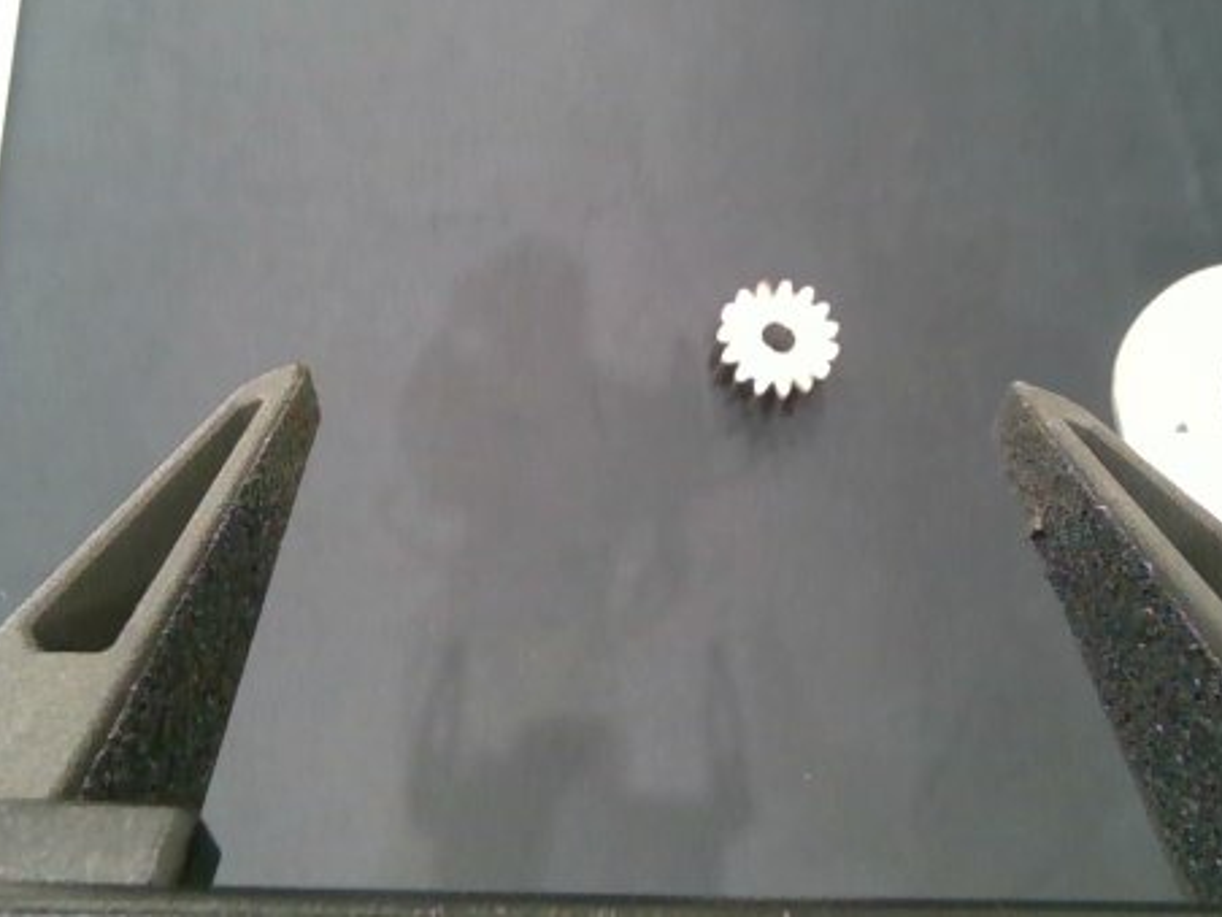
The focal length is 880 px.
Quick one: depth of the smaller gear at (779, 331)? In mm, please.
Looks like 375 mm.
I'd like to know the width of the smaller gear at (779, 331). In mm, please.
Something like 50 mm.
